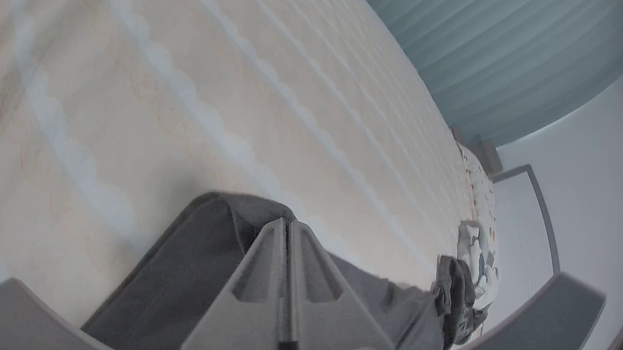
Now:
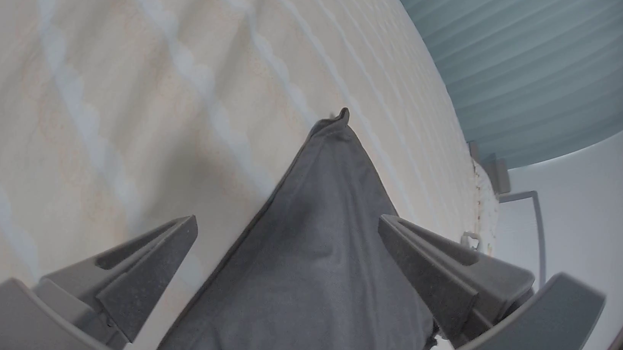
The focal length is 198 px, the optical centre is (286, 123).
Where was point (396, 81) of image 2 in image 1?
[346, 51]
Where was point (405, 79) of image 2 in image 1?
[363, 51]
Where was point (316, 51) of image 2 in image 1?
[205, 5]
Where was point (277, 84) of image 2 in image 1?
[122, 40]
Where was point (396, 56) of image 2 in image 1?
[349, 27]
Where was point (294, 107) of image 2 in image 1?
[144, 66]
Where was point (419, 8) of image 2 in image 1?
out of view
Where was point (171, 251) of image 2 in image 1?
on the gripper
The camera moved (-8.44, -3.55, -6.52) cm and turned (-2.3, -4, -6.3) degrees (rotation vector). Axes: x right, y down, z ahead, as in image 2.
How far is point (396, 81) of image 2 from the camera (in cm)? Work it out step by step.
Same point in image 1: (346, 51)
Lens distortion: too large to triangulate
Estimated depth ≈ 35.7 cm
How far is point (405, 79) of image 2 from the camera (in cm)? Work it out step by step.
Same point in image 1: (363, 51)
Lens distortion: too large to triangulate
Estimated depth ≈ 41.0 cm
